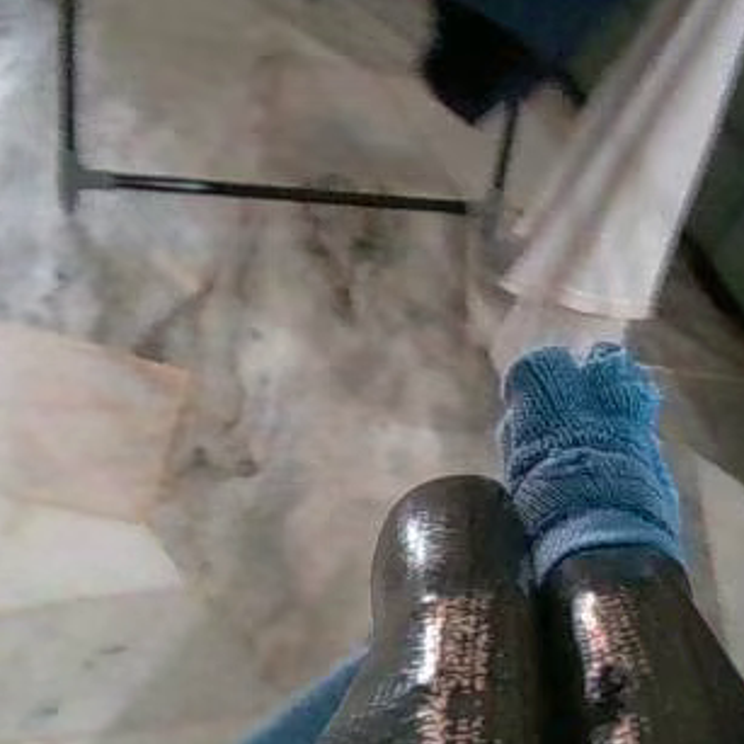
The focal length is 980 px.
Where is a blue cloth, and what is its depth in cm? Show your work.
Position in the image: (587, 481)
Edges: (504, 470), (660, 448)
Span in the image = √((660 − 504)² + (470 − 448)²) = 158 px
Actual span ≈ 1.5 cm
Distance = focal length × actual span / span in the image = 980 × 1.5 / 158 = 9.3 cm
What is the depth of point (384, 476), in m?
1.021
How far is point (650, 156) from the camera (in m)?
0.742
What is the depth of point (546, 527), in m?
0.088
